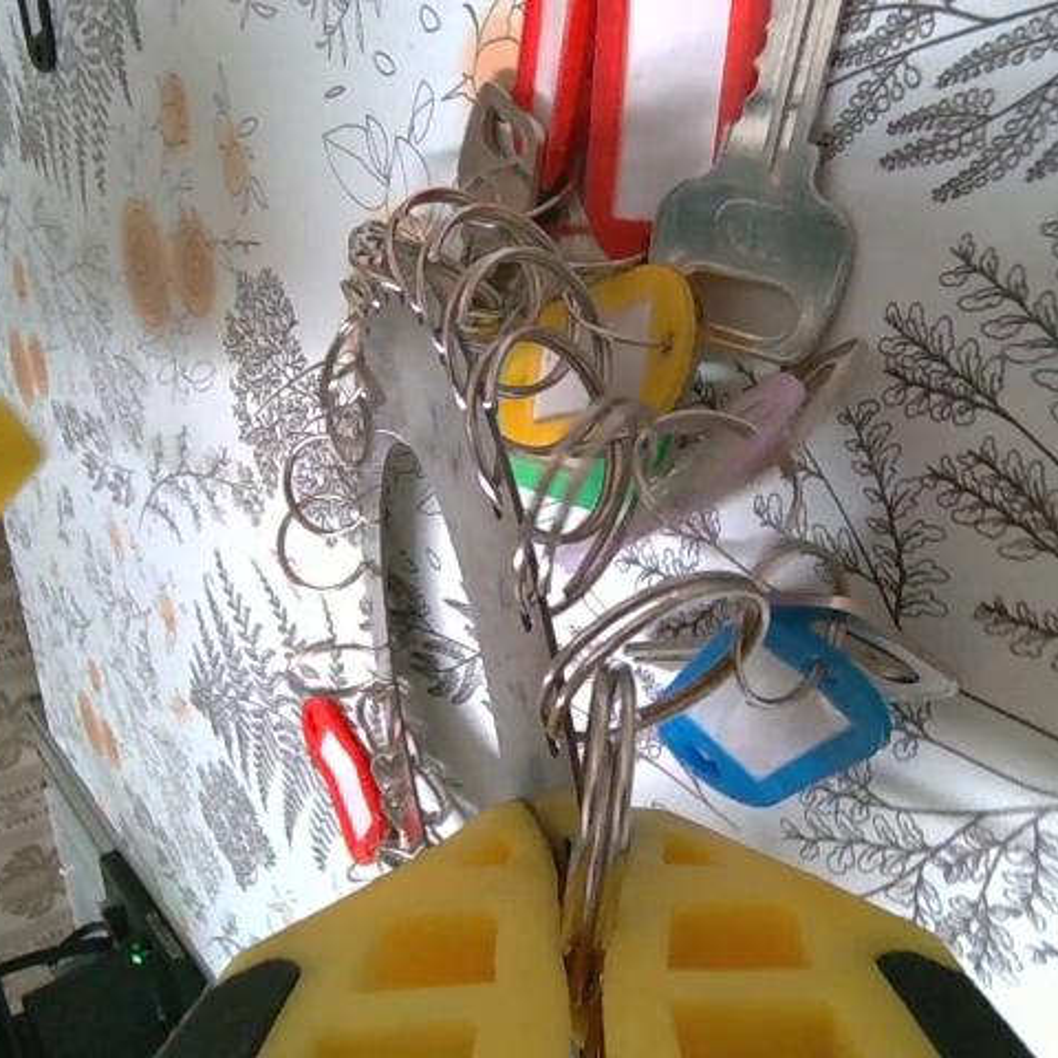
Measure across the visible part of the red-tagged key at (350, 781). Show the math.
Physical size: about 4.2 cm
Edge pixels: (317, 698), (377, 848)
Size in the image = sqrt((377 - 317)^2 + (848 - 698)^2) = 162 px
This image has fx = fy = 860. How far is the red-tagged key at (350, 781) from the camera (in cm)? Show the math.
Distance from the camera = focal length * physical size / size in the image = 860 * 4.2 / 162 = 22.3 cm
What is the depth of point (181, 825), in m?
0.39
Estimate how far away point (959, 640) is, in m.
0.10
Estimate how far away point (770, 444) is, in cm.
10.6
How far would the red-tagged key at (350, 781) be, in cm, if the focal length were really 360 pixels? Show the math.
Distance from the camera = focal length * physical size / size in the image = 360 * 4.2 / 162 = 9.3 cm
